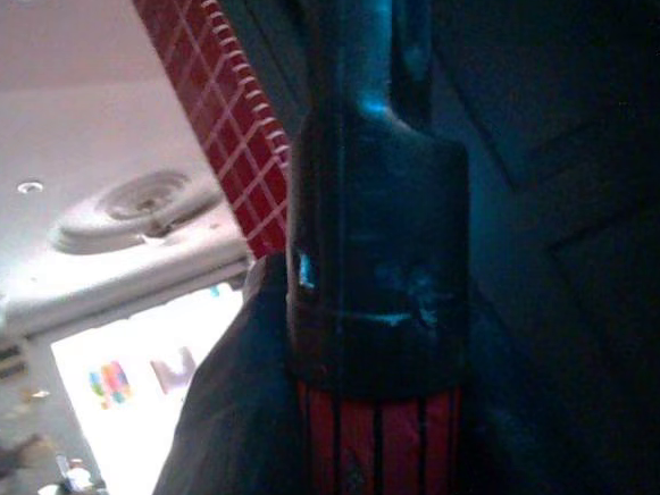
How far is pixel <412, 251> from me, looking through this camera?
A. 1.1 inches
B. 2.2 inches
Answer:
B. 2.2 inches
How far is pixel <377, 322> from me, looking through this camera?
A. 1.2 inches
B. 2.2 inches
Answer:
B. 2.2 inches
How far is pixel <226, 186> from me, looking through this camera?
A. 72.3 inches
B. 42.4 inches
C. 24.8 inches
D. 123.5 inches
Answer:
C. 24.8 inches
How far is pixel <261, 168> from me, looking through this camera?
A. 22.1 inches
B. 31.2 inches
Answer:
A. 22.1 inches
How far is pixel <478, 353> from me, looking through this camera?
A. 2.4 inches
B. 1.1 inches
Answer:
A. 2.4 inches
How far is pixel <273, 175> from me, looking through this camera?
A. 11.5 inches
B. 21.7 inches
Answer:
B. 21.7 inches
